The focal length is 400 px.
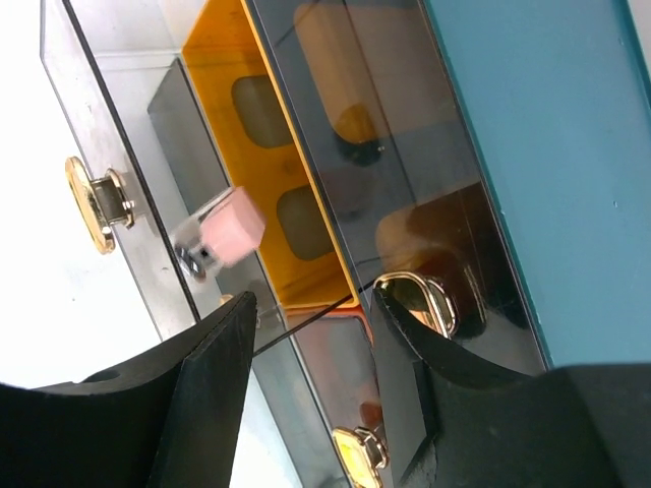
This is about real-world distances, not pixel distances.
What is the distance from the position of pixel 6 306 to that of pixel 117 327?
60mm

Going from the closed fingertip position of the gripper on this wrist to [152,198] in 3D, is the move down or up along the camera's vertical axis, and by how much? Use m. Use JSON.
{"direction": "up", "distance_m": 0.036}

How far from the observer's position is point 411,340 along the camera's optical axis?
0.094 metres

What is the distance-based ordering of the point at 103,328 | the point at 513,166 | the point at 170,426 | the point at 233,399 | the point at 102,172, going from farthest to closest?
1. the point at 103,328
2. the point at 102,172
3. the point at 513,166
4. the point at 233,399
5. the point at 170,426

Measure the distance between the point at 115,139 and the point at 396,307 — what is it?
0.368 ft

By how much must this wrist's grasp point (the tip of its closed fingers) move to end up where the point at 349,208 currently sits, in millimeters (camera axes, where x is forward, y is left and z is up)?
(21, -14, 35)

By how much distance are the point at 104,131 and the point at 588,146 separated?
0.673 ft

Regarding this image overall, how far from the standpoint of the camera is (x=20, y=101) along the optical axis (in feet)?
0.812

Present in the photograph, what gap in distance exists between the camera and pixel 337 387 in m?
0.225

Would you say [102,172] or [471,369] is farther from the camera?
[102,172]

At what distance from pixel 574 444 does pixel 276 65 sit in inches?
6.85

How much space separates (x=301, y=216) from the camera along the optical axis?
258mm

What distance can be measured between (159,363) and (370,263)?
10.6cm

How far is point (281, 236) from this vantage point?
0.809 feet

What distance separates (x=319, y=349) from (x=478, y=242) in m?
0.122

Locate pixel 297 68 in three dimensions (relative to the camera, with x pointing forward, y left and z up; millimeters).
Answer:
(166, 12, 74)

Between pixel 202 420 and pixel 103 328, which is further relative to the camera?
pixel 103 328

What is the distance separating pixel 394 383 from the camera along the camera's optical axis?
9.7cm

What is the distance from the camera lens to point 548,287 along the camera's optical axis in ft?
0.445

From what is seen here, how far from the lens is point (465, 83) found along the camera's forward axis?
0.407 feet

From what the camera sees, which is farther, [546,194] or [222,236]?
[222,236]

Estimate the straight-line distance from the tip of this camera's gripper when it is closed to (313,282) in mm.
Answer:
106

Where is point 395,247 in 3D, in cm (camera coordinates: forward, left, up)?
(15.9, -2.7, 0.0)

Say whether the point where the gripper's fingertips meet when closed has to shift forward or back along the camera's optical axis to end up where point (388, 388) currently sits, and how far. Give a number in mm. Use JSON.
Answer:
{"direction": "back", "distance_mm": 43}

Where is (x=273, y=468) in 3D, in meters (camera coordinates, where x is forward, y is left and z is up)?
(0.309, 0.042, -0.172)

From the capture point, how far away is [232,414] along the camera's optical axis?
0.360 ft

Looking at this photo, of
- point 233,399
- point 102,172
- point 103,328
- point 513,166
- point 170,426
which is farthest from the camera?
point 103,328
